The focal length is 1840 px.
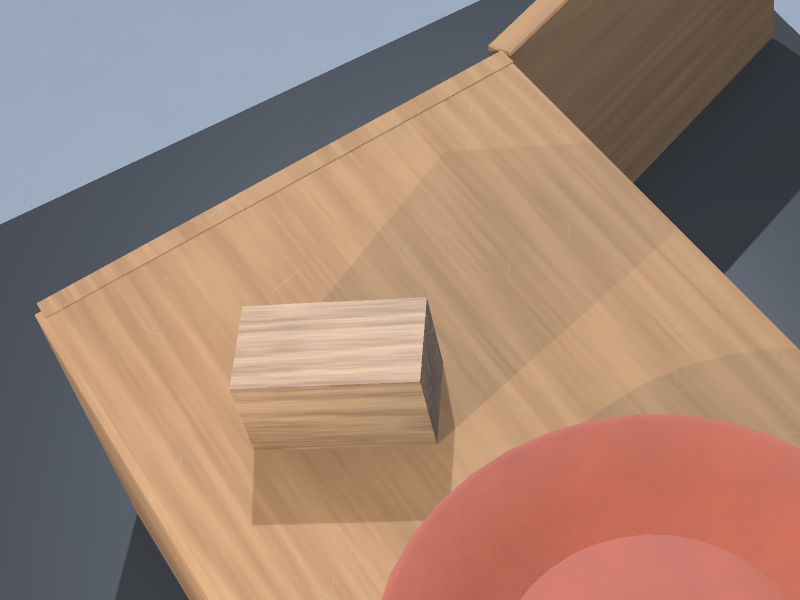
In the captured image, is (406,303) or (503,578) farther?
(406,303)

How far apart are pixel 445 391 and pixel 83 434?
12.00 inches

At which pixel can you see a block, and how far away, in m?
(338, 374), 0.725 m

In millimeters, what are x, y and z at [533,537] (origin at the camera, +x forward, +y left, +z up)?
(705, -51, -91)

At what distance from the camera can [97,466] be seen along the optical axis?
986 millimetres

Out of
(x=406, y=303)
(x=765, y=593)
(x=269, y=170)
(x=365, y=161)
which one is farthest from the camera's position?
(x=269, y=170)

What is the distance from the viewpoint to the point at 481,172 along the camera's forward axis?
84.0 centimetres

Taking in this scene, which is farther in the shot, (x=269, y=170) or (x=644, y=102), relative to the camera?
(x=269, y=170)

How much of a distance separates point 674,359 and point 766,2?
15.15 inches

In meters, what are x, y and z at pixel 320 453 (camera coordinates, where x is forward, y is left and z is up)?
(0.757, 0.033, -0.063)

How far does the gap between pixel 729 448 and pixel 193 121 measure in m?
1.721

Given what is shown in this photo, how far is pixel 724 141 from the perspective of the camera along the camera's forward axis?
1.057 meters

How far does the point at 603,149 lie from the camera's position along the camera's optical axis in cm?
100.0

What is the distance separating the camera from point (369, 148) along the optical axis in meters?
0.862

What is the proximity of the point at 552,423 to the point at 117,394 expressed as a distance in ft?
0.624

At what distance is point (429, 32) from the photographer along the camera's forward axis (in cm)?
115.5

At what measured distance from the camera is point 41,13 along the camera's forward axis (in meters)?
2.540

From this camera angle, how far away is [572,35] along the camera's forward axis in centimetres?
92.2
